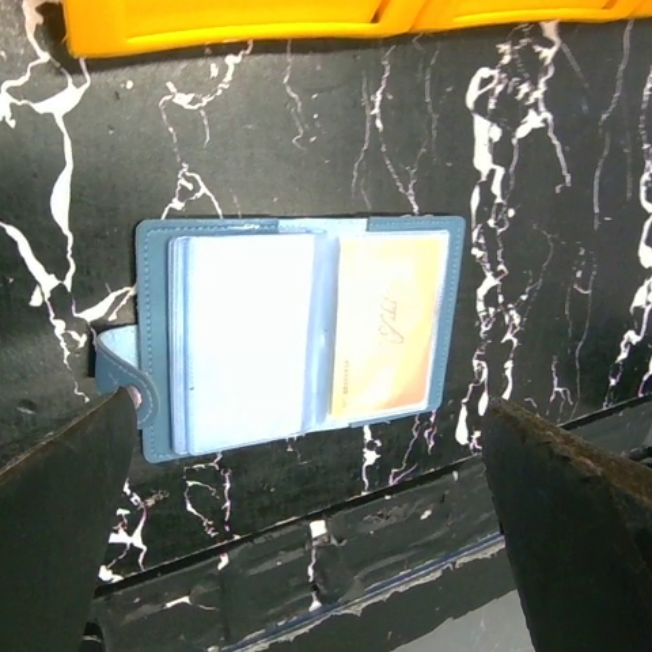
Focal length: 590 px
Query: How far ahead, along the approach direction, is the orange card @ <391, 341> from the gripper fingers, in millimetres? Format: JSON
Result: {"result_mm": 97}
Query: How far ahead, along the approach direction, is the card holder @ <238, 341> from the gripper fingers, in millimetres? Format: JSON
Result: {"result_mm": 73}
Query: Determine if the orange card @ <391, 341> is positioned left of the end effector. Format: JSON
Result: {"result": false}
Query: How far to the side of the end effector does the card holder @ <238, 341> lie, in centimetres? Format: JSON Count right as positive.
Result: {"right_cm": -3}
